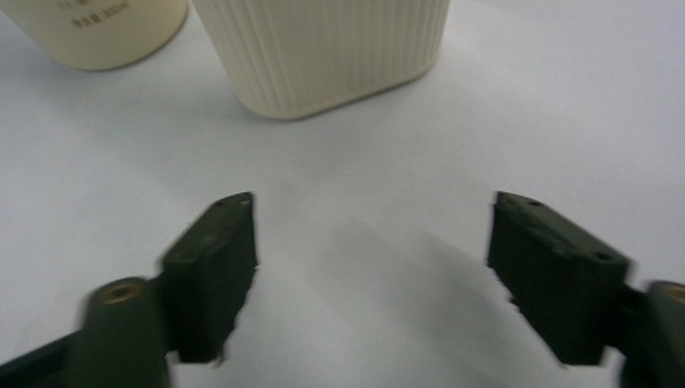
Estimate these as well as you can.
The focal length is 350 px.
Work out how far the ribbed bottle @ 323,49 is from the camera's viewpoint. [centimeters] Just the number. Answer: 12.7
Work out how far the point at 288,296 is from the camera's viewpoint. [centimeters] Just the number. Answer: 12.0
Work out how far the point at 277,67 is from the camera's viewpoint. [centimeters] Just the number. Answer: 12.8
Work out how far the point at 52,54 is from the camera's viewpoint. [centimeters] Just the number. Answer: 16.9
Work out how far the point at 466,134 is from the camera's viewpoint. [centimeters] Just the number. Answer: 14.4
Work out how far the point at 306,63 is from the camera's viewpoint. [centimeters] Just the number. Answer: 13.0
